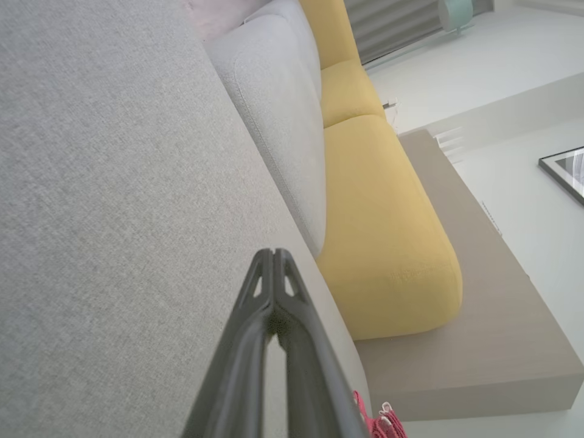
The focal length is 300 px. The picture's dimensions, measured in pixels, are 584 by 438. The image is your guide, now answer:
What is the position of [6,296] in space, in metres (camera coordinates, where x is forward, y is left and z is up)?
(0.113, 0.121, -0.033)

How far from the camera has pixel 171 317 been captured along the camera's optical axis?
0.191 meters

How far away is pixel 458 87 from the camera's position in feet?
7.010

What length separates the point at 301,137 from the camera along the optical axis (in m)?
0.803

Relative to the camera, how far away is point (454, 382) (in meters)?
0.820

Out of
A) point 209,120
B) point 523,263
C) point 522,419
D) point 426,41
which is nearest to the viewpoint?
point 209,120

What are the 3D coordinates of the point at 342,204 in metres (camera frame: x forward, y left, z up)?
(1.074, -0.178, 0.050)

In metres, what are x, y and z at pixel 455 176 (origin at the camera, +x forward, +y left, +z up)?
(1.473, -0.778, 0.201)

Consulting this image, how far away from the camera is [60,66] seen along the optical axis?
16.5 centimetres

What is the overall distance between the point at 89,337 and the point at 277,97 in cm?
66.3

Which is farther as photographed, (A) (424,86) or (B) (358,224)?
(A) (424,86)

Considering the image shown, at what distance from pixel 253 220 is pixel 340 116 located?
154.2cm

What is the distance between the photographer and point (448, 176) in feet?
4.904

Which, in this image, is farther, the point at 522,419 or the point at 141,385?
the point at 522,419

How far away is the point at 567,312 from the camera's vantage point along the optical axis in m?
1.093

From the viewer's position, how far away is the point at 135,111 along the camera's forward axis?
8.33 inches

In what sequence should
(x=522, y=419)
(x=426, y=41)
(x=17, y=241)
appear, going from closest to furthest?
(x=17, y=241)
(x=522, y=419)
(x=426, y=41)

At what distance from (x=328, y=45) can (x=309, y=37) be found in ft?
1.753

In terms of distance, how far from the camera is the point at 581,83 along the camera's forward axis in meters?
1.729

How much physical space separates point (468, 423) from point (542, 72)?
2025 mm

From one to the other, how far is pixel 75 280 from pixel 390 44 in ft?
13.025

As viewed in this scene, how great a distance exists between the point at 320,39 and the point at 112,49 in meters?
2.781

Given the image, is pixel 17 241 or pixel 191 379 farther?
pixel 191 379
